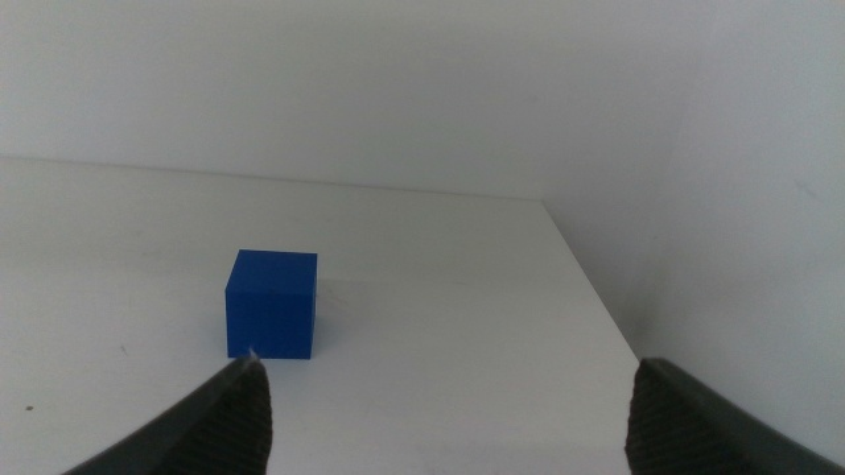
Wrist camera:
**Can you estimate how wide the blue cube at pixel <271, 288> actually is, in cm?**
5.3

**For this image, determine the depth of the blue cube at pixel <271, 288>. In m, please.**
0.363

